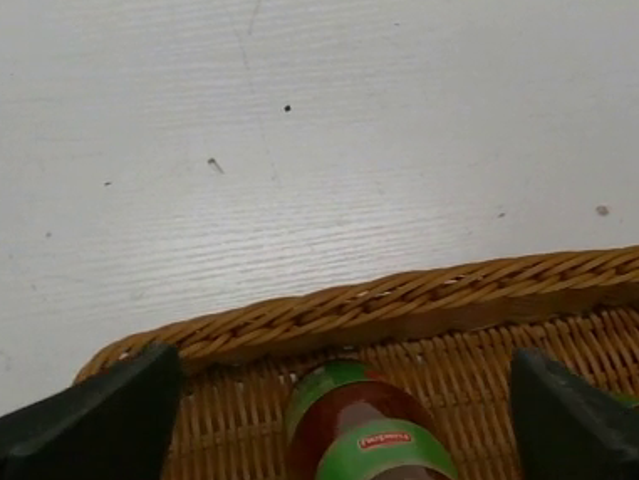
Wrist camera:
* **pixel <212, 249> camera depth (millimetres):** 336
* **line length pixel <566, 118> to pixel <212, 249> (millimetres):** 201
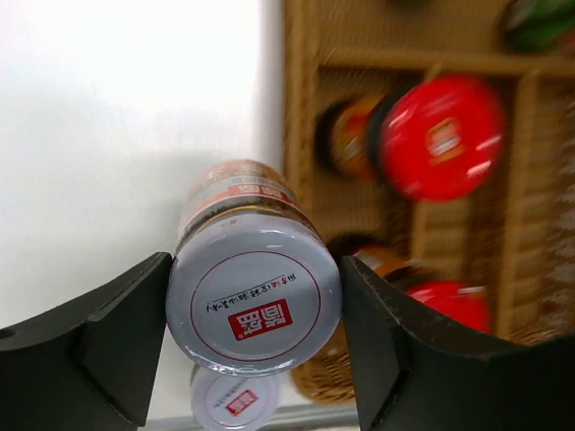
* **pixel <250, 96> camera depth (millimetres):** 325
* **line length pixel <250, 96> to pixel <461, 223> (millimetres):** 231
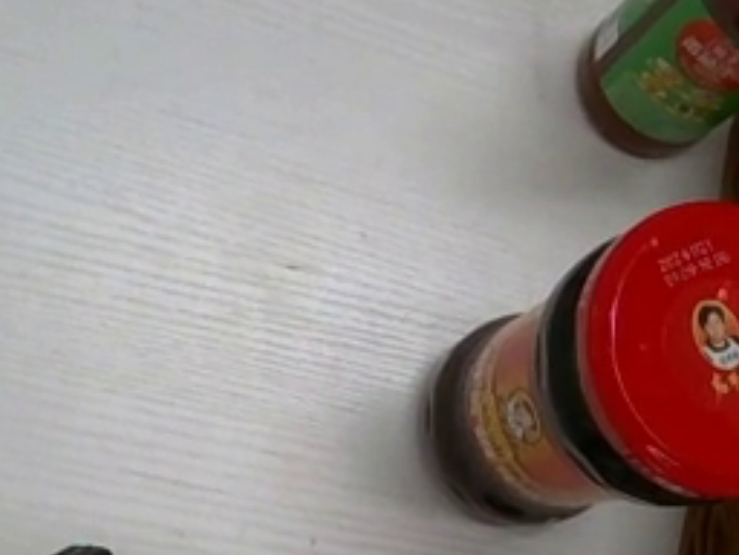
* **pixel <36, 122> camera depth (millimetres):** 358
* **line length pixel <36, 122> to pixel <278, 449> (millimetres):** 121
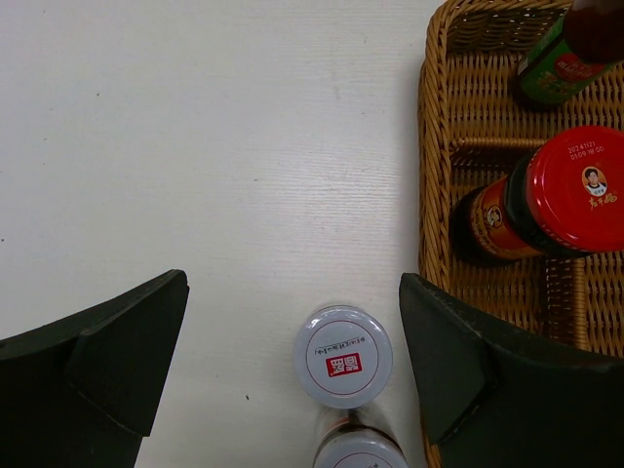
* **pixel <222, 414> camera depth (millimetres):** 323
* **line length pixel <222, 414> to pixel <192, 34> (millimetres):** 357
